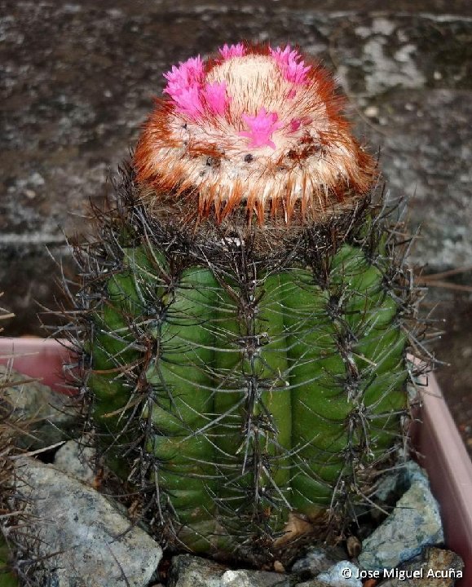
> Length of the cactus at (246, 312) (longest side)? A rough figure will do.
Approximately 17 cm.
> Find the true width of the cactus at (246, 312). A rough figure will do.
Approximately 11 cm.
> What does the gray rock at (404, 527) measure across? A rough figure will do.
Approximately 2 cm.
